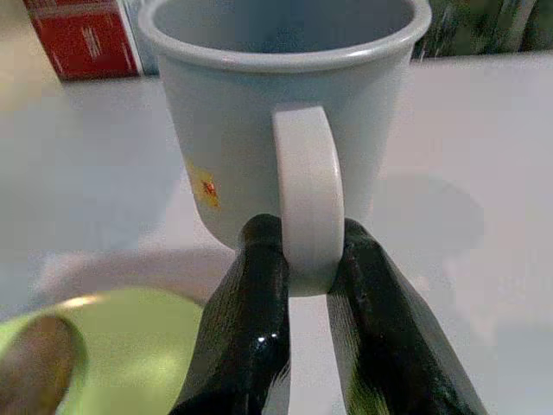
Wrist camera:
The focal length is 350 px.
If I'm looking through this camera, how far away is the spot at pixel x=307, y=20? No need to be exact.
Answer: around 15 centimeters
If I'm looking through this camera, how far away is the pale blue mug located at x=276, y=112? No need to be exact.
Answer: around 9 centimeters
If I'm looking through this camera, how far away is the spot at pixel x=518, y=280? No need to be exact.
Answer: around 20 centimeters
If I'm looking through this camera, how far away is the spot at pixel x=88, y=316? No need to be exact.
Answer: around 19 centimeters
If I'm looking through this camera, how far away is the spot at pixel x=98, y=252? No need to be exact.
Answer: around 25 centimeters
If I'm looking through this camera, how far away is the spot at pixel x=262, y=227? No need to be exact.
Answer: around 9 centimeters
